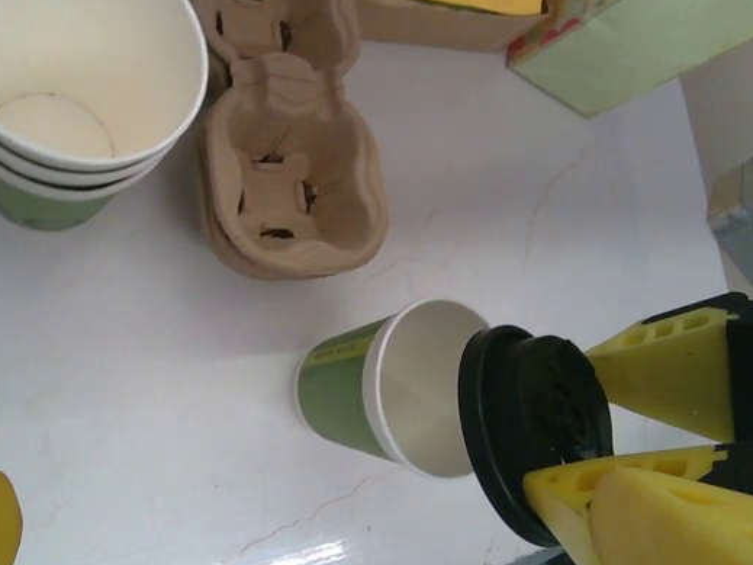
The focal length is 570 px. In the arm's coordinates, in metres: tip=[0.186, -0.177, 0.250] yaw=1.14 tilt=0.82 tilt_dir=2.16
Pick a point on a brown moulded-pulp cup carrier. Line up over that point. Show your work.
Brown moulded-pulp cup carrier: at (290, 185)
Where the gripper would land: (81, 446)
Offset right in the picture ≈ 0.107 m
Offset up in the picture ≈ 0.153 m
Picture right, in the arm's axes = (cos(yaw), sin(yaw)) = (cos(1.14), sin(1.14)) = (0.418, 0.909)
Picture up, in the arm's axes = (-sin(yaw), cos(yaw)) = (-0.909, 0.418)
Move = offset right * picture right + offset up * picture up = 0.107 * (0.418, 0.909) + 0.153 * (-0.909, 0.418) = (-0.094, 0.161) m
Goal = tip + move = (0.186, -0.177) + (-0.094, 0.161) = (0.092, -0.016) m
Length of the move = sqrt((-0.094)^2 + 0.161^2) = 0.186 m
Lined up to begin with (within 0.02 m)? 0.186 >= 0.02, so no
